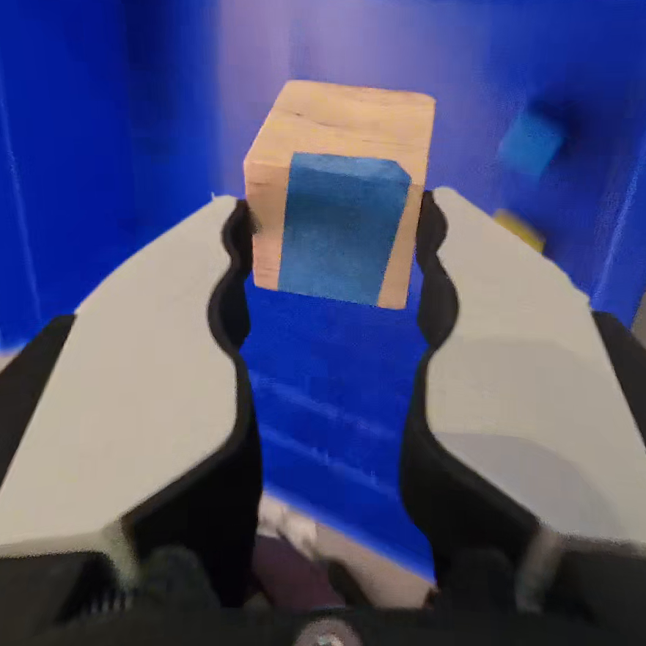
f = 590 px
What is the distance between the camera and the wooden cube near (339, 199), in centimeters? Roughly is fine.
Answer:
Around 12 centimeters.
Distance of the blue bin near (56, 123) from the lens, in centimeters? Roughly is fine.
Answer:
Around 30 centimeters.
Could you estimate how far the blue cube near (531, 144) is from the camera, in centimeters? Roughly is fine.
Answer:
Around 22 centimeters.
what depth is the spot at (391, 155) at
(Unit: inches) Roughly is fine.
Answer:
Around 5 inches.
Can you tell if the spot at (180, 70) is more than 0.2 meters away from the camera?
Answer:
Yes.
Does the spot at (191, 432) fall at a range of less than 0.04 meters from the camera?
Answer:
No.
